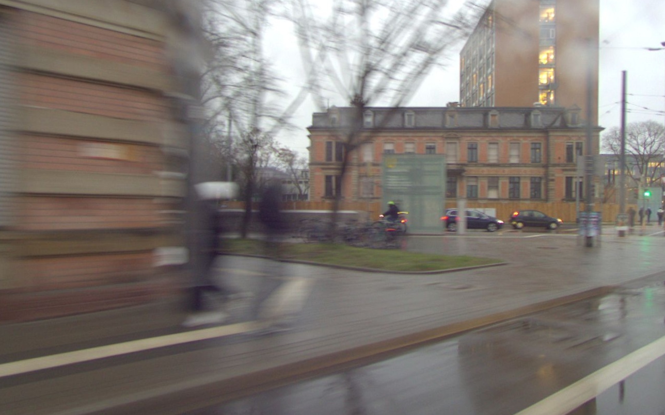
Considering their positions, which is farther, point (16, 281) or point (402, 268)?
point (402, 268)

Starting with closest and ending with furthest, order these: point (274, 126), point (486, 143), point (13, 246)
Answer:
point (13, 246), point (274, 126), point (486, 143)

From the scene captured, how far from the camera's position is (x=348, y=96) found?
1624cm

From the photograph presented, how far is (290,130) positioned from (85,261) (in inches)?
565

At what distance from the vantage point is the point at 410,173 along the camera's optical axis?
27.0 metres

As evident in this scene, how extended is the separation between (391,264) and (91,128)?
772 cm

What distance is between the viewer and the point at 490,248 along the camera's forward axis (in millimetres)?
17706

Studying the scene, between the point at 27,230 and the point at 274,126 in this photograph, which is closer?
the point at 27,230

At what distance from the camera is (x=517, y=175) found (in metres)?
63.2

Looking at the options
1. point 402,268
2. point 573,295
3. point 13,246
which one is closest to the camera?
point 13,246

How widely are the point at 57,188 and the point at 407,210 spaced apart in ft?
73.0

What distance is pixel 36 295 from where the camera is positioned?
581cm

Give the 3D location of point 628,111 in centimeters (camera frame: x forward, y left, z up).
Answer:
(2810, -1634, 510)

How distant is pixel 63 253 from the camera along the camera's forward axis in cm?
604

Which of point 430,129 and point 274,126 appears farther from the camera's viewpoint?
point 430,129

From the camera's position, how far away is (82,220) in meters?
6.20

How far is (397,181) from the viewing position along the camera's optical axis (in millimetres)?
27123

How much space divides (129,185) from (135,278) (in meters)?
1.15

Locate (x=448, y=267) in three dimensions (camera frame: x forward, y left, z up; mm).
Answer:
(11403, -2591, -1296)

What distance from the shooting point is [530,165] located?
208 ft

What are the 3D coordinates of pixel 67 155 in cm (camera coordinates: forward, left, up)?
(608, 312, 59)

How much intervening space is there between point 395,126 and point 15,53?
5965cm

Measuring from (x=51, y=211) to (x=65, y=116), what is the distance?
1.07m
